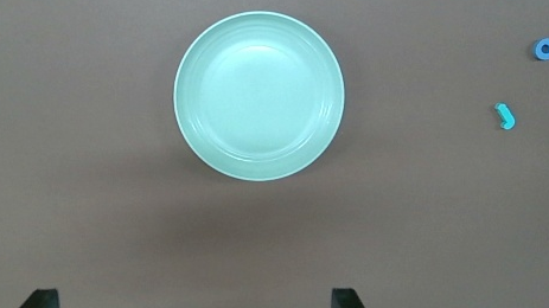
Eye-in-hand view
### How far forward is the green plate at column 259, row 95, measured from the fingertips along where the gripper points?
About 394 mm along the axis.

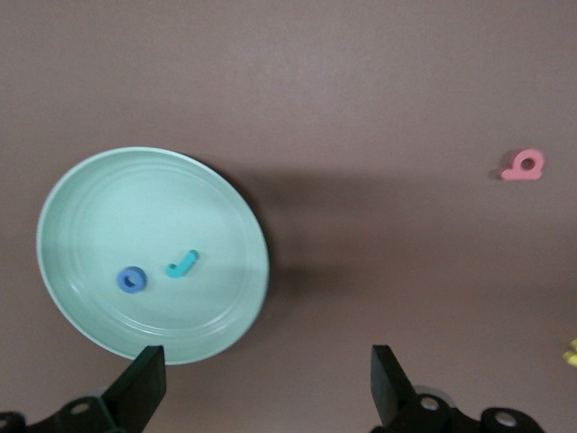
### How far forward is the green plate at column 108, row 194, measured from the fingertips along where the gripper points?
About 143 mm along the axis.

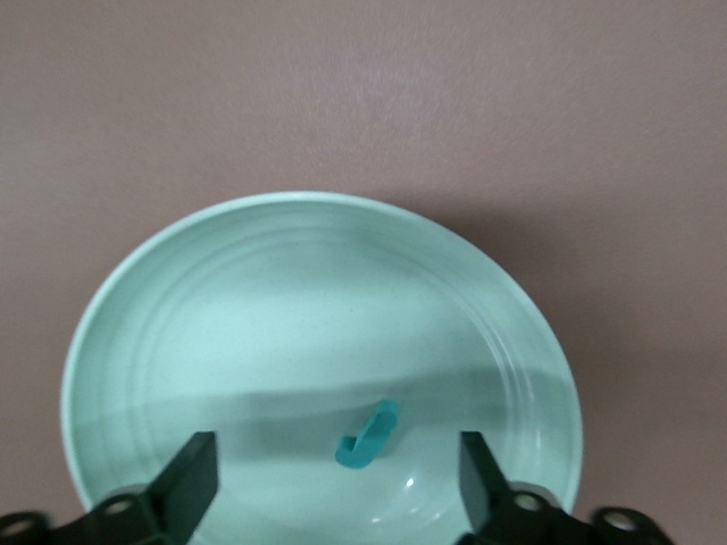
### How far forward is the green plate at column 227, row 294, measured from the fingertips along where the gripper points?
About 15 mm along the axis.

